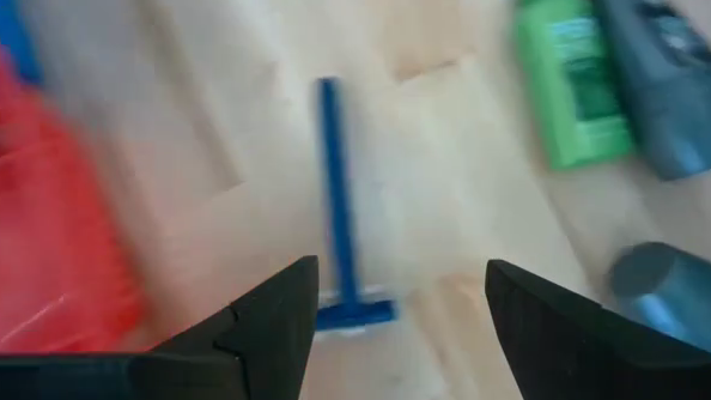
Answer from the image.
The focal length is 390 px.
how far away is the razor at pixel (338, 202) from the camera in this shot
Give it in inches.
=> Around 6.9 inches
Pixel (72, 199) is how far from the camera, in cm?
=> Around 17.2 centimetres
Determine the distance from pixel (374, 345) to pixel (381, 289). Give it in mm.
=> Around 26 millimetres
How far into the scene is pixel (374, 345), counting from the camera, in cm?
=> Around 17.6 centimetres
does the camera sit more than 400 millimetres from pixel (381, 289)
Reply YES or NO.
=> NO
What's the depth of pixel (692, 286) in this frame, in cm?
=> Around 14.5 centimetres
